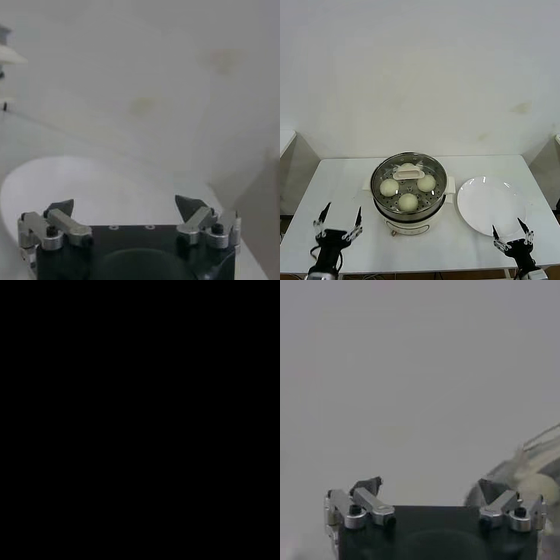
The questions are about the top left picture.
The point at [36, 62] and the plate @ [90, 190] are 41.0 cm apart.
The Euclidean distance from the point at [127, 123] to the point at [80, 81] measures 17.0 cm.
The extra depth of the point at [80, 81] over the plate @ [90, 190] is 21.9 cm.
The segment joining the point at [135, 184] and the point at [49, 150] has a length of 20.7 cm.
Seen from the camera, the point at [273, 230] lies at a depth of 78.5 cm.
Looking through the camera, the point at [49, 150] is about 54.3 cm away.
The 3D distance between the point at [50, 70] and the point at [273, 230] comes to 79.8 cm.
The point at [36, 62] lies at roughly 65.1 cm from the camera.
